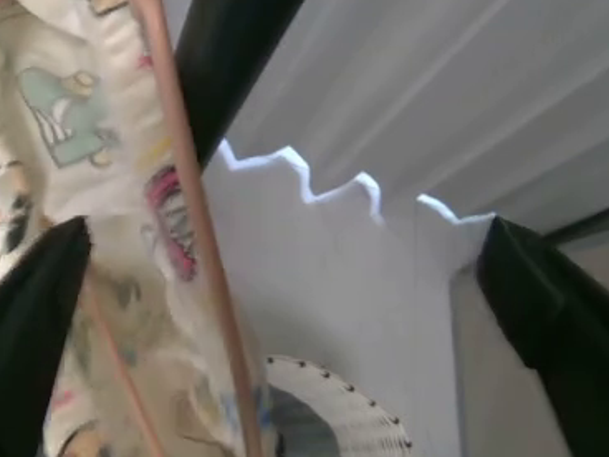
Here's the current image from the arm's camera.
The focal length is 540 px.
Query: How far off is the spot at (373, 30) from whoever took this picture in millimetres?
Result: Approx. 882 millimetres
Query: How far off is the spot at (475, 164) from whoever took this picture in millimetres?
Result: Approx. 1211 millimetres
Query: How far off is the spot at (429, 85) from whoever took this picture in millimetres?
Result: Approx. 948 millimetres
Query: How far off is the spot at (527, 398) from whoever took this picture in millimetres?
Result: Approx. 1151 millimetres
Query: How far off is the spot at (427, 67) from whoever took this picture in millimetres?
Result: Approx. 912 millimetres
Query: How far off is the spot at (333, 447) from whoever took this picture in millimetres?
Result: Approx. 832 millimetres
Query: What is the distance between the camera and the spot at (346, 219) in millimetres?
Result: Approx. 1313 millimetres
